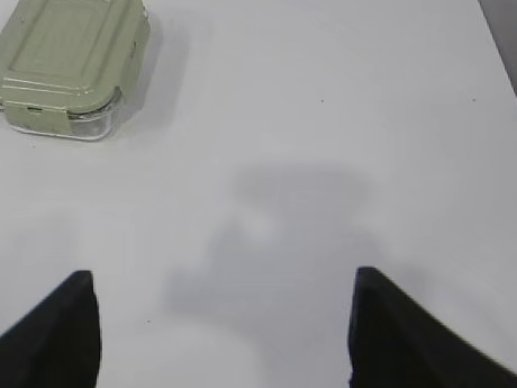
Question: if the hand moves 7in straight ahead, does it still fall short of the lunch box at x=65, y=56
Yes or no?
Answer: yes

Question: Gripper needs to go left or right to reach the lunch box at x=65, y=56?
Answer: left

